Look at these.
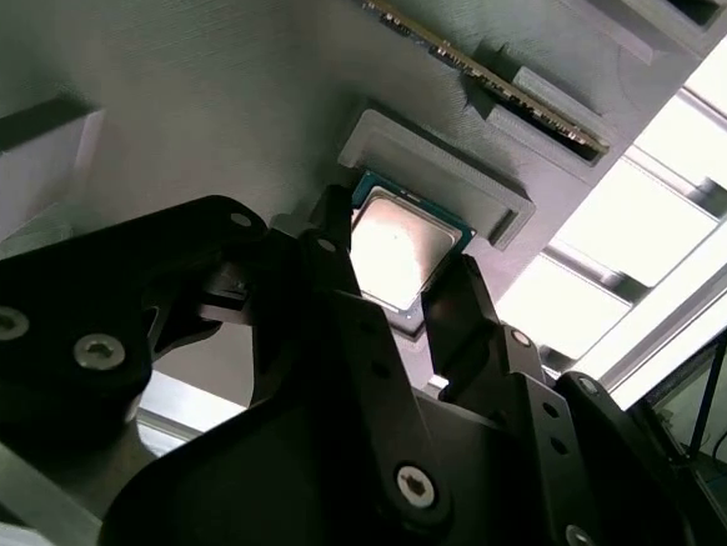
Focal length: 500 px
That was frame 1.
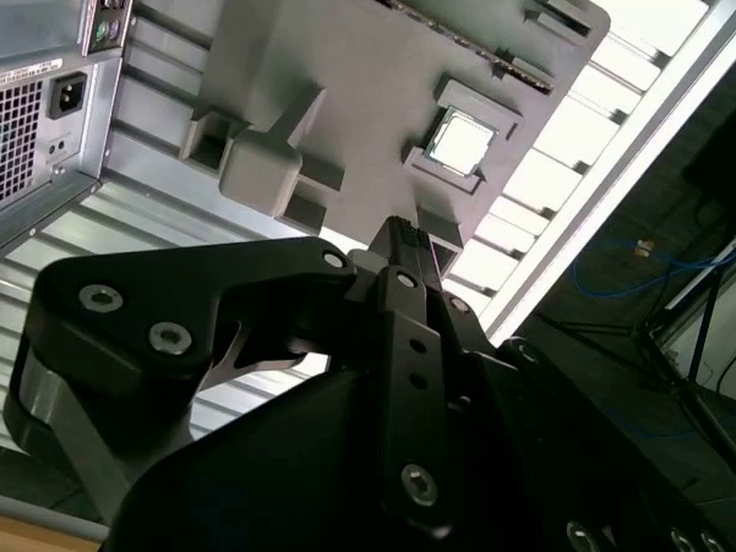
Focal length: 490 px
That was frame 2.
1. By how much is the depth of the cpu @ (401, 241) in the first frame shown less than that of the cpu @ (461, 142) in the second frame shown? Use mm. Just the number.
170
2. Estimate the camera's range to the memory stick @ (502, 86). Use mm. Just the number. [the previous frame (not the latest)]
116
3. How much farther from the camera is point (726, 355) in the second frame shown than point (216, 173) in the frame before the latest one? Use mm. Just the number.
1161
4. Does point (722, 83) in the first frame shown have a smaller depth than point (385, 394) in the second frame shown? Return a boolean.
false
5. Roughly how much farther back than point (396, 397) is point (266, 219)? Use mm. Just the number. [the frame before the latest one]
85
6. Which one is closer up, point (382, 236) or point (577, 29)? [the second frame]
point (382, 236)
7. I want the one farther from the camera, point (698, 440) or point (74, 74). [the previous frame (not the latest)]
point (698, 440)
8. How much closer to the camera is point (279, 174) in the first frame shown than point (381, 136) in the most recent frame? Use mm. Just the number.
178
